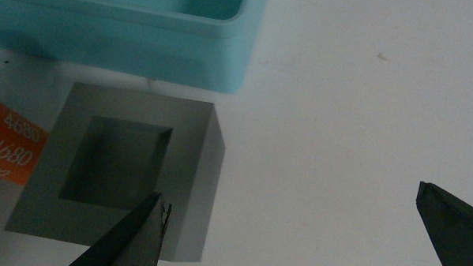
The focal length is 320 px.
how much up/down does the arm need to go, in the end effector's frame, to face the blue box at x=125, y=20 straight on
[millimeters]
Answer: up: 27
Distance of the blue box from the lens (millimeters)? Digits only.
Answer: 203
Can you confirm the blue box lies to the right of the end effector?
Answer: no
